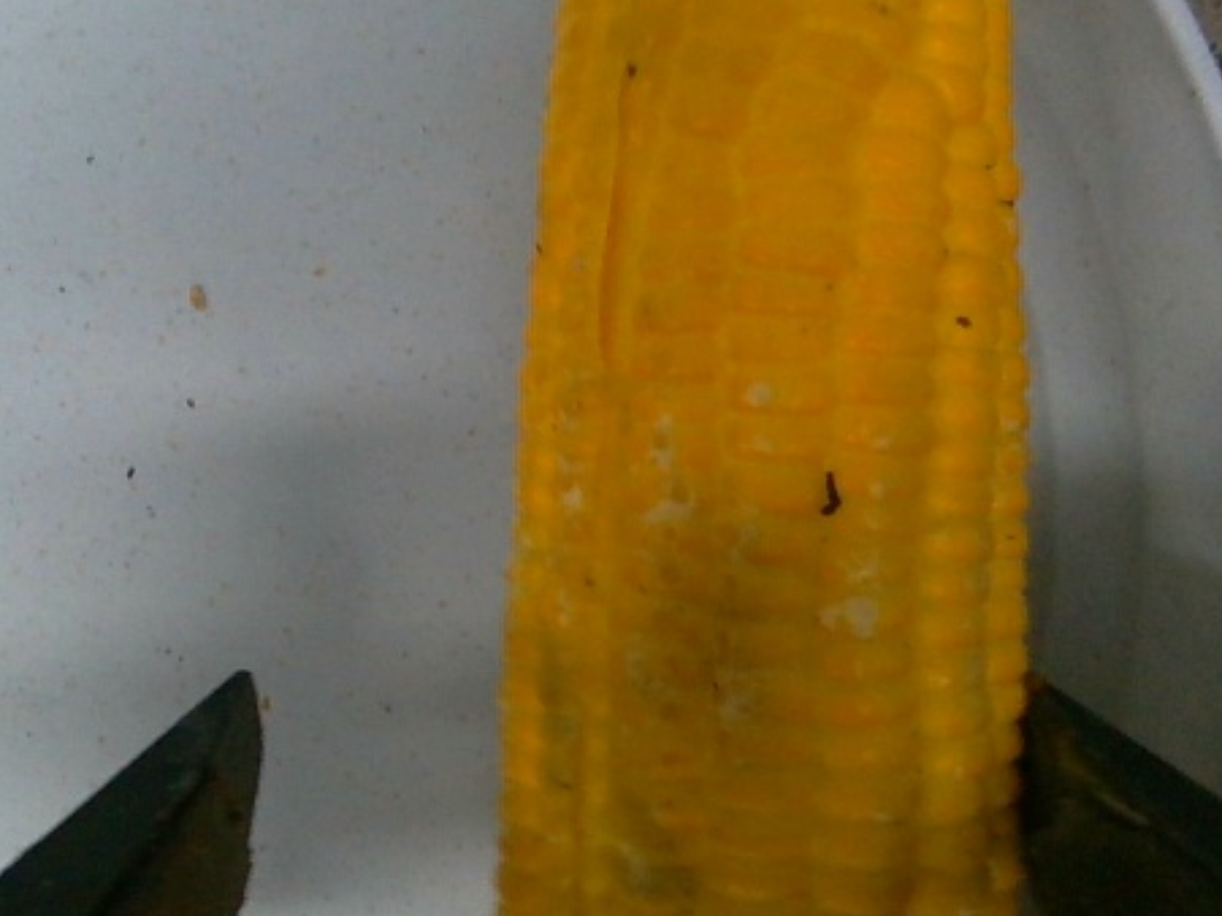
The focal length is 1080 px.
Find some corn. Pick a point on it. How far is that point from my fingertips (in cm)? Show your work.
Where the fingertips would meet: at (606, 700), depth ≈ 10.0 cm
Corn: at (757, 879), depth ≈ 8.5 cm
Ahead = object depth - fingertip depth = 8.5 - 10.0 = -1.5 cm
Right of the fingertips ≈ 1.1 cm
Down from the fingertips ≈ 1.1 cm
Total distance = √(ahead² + right² + down²) = √((-1.5)² + 1.1² + 1.1²) = 2.2 cm
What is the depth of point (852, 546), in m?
0.084
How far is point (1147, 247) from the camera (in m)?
0.110
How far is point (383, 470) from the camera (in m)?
0.131
